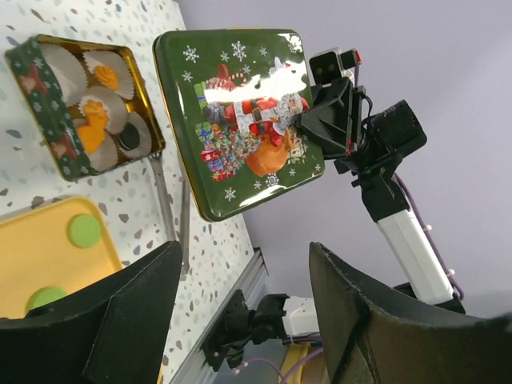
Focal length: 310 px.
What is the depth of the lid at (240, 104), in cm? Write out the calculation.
Actual size ≈ 16.5 cm
Opposite edges: (222, 29), (265, 200)
Size in the image = √((265 - 222)² + (200 - 29)²) = 176 px
Distance from the camera = focal length × actual size / size in the image = 310 × 16.5 / 176 = 29.1 cm
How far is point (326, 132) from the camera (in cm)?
36.5
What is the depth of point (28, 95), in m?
0.370
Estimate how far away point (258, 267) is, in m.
0.917
